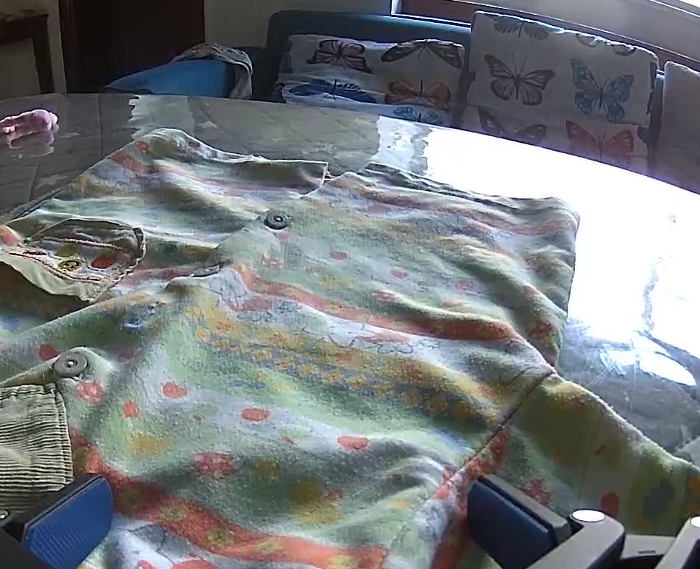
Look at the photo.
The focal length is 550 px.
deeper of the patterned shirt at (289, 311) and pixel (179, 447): The patterned shirt at (289, 311).
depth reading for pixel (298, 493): 5.9 in.
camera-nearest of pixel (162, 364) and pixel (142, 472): Pixel (142, 472).
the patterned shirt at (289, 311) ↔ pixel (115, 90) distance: 56.3 in.
